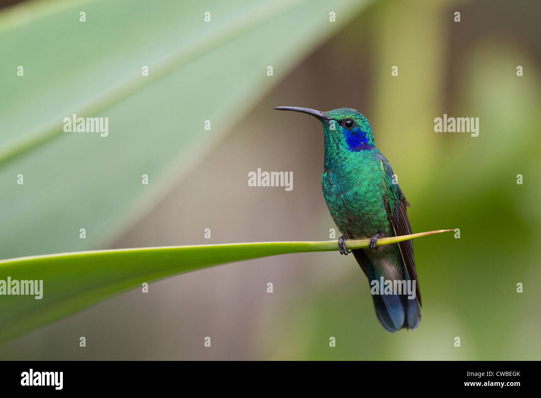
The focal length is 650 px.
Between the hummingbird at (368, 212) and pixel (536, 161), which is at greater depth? Pixel (536, 161)
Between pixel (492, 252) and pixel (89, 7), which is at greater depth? Pixel (492, 252)
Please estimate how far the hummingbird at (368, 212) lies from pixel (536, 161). ~8.8cm
